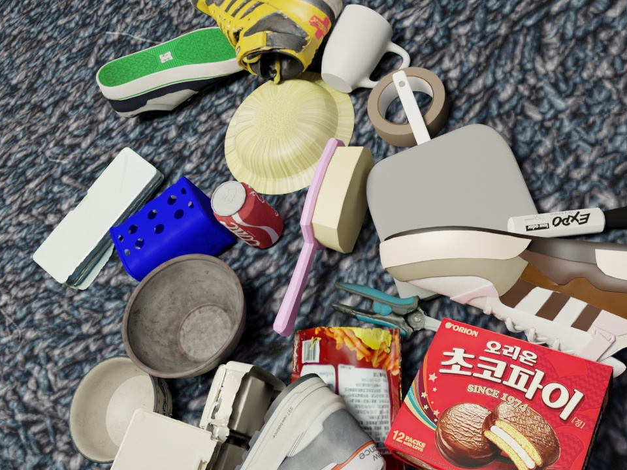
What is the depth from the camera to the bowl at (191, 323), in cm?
68.6
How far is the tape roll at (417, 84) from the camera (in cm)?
72.0
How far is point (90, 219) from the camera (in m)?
0.776
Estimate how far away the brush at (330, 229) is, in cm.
65.9
